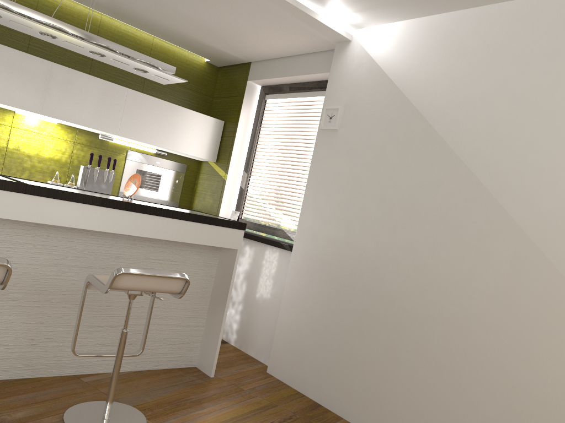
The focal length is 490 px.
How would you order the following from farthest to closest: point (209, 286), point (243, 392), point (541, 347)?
point (209, 286) → point (243, 392) → point (541, 347)

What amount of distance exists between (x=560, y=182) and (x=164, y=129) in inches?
132

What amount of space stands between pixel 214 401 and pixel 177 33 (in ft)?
10.4

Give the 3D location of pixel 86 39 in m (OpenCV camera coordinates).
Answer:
(-1.17, -1.03, 2.91)

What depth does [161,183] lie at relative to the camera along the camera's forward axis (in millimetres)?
5022

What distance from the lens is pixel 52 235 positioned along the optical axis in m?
2.86

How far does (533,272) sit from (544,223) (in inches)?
10.3

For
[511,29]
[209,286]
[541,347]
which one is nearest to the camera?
[541,347]

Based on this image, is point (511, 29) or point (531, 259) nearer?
point (531, 259)

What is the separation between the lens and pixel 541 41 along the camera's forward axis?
8.84ft

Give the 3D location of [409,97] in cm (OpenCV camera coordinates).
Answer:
(85, -76, 328)

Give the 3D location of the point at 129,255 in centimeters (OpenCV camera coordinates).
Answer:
(-100, 29, 319)

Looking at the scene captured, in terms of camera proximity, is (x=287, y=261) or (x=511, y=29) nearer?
(x=511, y=29)

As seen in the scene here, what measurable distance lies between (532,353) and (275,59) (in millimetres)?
3310

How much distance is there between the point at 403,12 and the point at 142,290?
8.06 ft

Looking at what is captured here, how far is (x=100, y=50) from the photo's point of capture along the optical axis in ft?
9.55

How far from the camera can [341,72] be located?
3.78 metres

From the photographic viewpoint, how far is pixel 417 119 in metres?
3.21

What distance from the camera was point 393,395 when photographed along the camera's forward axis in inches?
119

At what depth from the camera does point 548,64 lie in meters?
2.65

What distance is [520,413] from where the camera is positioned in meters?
2.48

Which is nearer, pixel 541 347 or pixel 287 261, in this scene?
pixel 541 347

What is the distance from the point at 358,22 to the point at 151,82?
222 cm
